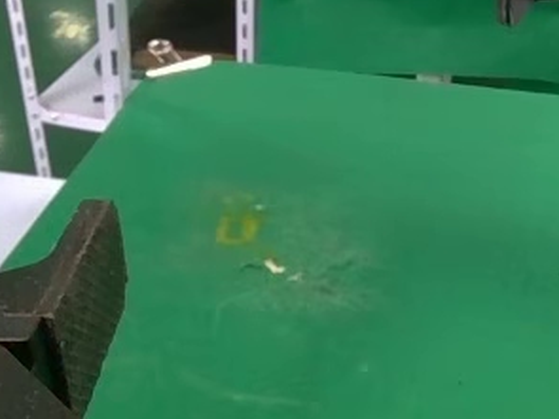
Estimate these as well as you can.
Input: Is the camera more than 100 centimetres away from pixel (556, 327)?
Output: No
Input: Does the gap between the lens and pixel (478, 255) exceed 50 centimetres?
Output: Yes
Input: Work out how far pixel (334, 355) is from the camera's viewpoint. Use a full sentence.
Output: The photo places pixel (334, 355) at a depth of 53.7 centimetres.
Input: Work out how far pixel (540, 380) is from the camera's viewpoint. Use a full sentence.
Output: Along the camera's viewing axis, pixel (540, 380) is 52.3 centimetres out.
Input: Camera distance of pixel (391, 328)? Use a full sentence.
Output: Pixel (391, 328) sits 55.6 centimetres from the camera.
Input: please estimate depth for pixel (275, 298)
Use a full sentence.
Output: The distance between the lens and pixel (275, 298) is 57.9 centimetres.
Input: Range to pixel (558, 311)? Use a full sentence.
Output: Pixel (558, 311) appears at a camera distance of 57.1 centimetres.
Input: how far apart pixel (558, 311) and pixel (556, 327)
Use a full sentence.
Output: The 3D distance between pixel (558, 311) and pixel (556, 327) comes to 1.5 centimetres.
